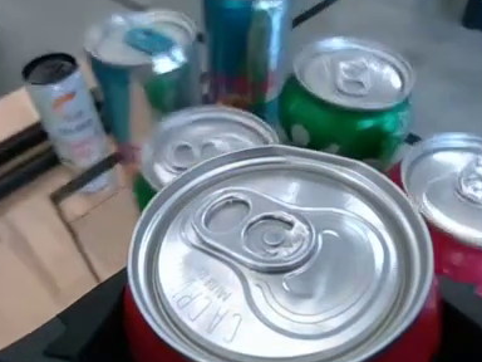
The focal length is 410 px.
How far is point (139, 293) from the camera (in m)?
0.076
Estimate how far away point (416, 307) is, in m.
0.071
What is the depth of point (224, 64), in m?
0.252
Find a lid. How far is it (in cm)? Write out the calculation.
Position in the image: (280, 253)
Opposite edges: (128, 263), (432, 263)
Span in the image = 432 − 128 = 304 px
Actual span ≈ 5.8 cm
Depth = focal length × actual span / span in the image = 410 × 5.8 / 304 = 7.8 cm
